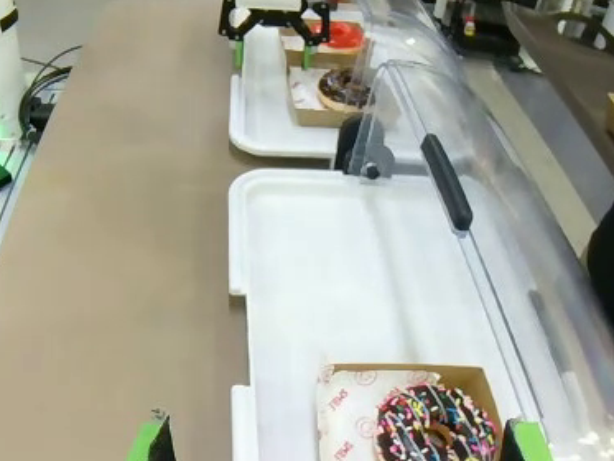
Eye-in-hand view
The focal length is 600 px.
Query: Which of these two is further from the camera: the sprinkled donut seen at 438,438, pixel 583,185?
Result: pixel 583,185
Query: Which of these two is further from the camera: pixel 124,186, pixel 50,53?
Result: pixel 50,53
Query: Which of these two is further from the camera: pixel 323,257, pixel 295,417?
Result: pixel 323,257
